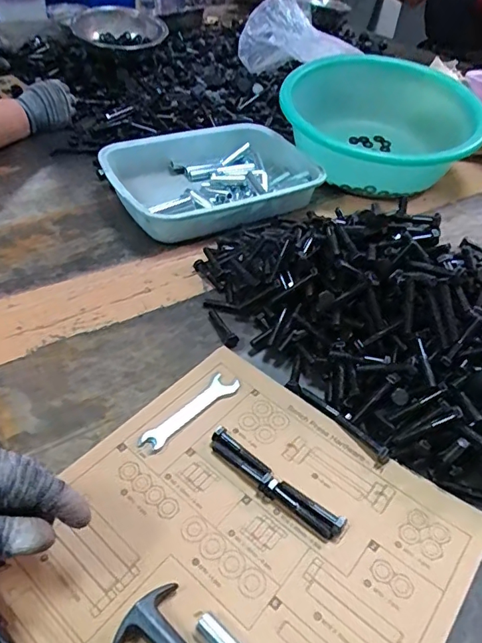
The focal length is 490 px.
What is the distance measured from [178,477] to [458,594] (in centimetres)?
23.2

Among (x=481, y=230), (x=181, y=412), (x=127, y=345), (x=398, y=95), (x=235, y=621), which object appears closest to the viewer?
(x=235, y=621)

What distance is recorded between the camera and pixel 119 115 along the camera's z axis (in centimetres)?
94.7

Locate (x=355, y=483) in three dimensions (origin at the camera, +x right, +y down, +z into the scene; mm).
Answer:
(101, 142, 426)

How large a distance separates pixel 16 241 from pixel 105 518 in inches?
17.57

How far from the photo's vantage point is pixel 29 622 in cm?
33.0

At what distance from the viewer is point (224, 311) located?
596 millimetres

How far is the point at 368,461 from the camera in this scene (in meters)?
0.44

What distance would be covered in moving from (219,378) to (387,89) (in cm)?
69.4

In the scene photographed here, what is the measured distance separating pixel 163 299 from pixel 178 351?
9.0 centimetres

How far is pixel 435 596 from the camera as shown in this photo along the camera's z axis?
1.174ft

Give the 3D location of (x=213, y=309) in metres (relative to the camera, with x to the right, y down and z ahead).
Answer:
(-0.034, -0.015, 0.598)

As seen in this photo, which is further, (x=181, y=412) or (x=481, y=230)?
(x=481, y=230)

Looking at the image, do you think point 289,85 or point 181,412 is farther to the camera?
point 289,85

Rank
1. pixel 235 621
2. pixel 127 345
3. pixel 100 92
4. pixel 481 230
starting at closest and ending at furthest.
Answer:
1. pixel 235 621
2. pixel 127 345
3. pixel 481 230
4. pixel 100 92

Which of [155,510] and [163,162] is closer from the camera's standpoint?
[155,510]

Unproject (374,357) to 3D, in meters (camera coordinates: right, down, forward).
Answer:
(0.137, 0.036, 0.499)

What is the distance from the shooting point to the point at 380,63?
0.85 m

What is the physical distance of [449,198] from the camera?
848 millimetres

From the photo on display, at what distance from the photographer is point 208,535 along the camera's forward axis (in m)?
0.38

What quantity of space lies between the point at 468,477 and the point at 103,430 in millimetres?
347

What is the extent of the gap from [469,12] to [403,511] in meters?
1.65

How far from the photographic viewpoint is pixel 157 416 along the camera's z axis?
0.46 meters
